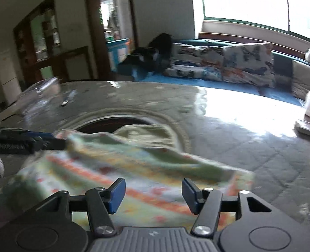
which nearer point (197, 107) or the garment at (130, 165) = garment at (130, 165)
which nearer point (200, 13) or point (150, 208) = point (150, 208)
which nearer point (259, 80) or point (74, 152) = point (74, 152)
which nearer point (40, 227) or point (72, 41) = point (40, 227)
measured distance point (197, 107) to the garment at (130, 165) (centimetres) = 22.5
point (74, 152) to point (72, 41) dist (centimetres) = 304.8
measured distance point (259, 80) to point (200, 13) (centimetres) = 135.9
